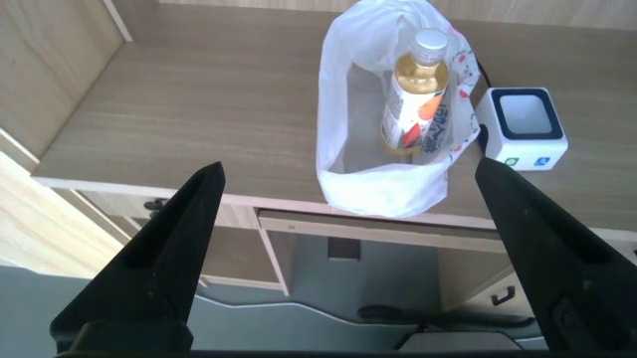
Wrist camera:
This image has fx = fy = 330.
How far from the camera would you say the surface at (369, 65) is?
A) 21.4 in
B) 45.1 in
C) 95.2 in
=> A
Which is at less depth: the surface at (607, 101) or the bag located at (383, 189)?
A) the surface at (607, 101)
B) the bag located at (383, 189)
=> B
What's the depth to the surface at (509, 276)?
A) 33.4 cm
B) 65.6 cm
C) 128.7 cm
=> B
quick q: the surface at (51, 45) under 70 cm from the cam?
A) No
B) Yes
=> B
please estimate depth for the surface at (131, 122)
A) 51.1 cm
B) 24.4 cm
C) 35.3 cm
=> A
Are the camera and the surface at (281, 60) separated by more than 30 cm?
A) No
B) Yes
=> B
